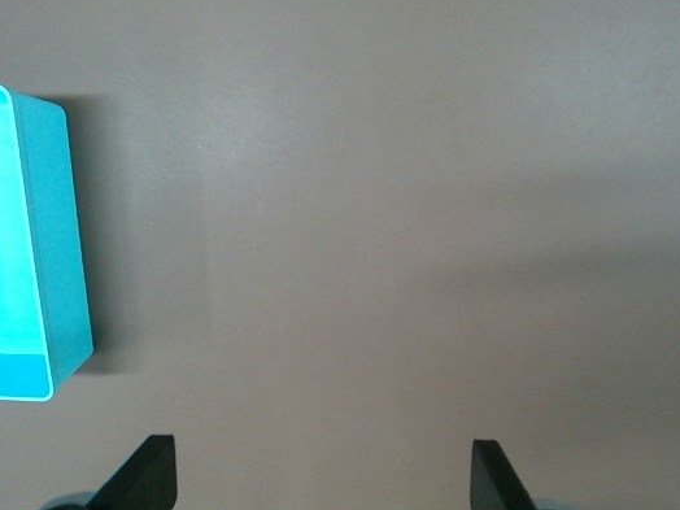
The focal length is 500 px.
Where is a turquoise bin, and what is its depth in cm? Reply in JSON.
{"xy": [12, 312], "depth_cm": 62.1}
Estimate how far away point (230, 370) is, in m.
0.63
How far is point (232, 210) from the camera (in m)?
0.58
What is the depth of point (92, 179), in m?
0.58
